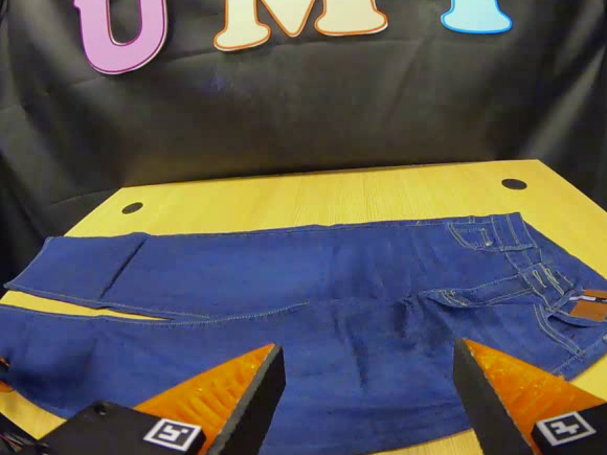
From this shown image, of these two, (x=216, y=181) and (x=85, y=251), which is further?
(x=216, y=181)

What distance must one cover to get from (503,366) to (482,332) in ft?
0.765

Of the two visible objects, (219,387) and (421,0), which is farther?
(421,0)

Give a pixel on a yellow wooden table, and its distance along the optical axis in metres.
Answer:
(327,191), 0.730 metres

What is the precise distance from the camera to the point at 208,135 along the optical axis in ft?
2.658

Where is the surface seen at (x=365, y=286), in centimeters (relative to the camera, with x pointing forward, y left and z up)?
(41.4, -7.6, -8.4)

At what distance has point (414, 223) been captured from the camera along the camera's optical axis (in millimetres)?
538

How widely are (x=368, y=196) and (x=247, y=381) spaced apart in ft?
2.001

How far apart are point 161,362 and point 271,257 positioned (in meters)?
0.237

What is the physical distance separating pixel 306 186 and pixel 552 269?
54.6cm

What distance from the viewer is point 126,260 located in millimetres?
540

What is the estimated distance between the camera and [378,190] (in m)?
0.708

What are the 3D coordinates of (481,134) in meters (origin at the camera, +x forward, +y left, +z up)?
(0.779, -0.468, 0.281)

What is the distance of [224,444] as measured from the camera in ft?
0.251

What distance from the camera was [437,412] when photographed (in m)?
0.235

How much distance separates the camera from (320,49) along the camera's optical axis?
0.691 m

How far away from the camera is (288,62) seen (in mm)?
707
